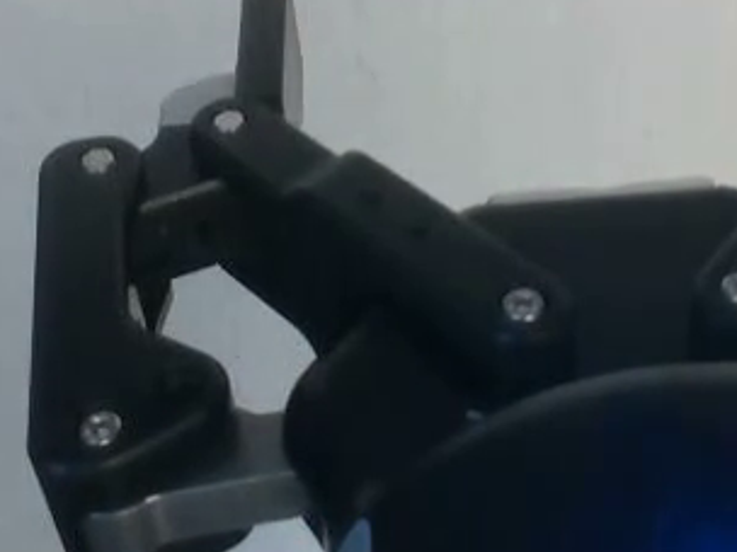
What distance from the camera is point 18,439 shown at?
2.078ft

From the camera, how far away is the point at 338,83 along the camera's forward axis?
1.768 ft

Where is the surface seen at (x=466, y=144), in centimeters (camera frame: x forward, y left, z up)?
(55.2, -3.7, 5.0)

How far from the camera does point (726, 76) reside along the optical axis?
53.5 cm

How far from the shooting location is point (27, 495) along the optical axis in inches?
25.69

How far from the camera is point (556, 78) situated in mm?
537

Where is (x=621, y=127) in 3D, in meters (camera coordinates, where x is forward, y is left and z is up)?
(0.547, -0.095, 0.056)

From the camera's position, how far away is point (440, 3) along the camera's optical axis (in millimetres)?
521

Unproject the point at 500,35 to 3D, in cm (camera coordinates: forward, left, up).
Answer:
(52.8, -4.8, 8.7)

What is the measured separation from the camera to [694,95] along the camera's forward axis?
1.770 feet

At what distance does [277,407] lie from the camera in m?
0.619

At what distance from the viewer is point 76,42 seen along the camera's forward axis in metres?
0.533
